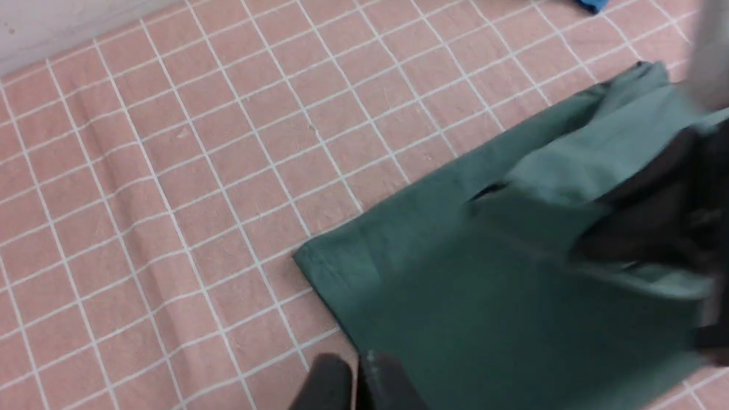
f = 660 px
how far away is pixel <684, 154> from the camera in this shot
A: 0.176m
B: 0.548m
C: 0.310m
C
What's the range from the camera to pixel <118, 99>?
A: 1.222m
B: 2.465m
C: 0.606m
C
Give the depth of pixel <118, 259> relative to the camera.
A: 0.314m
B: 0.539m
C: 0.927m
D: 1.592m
B
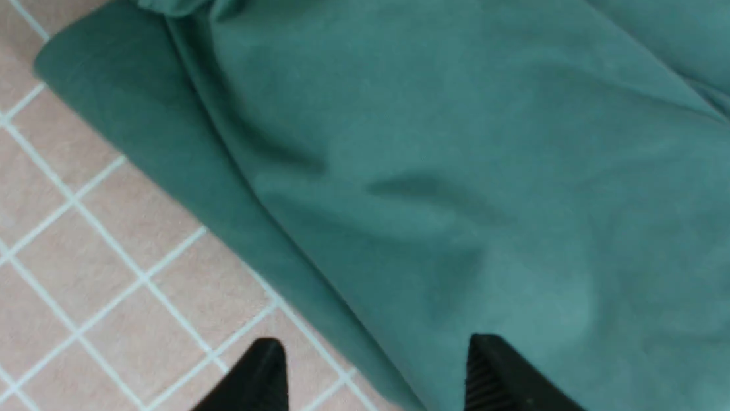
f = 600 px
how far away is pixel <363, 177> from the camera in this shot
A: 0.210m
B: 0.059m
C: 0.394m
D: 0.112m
A
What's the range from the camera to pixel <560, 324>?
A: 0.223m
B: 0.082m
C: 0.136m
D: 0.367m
A
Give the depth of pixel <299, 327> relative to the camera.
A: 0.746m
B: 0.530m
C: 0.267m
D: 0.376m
C
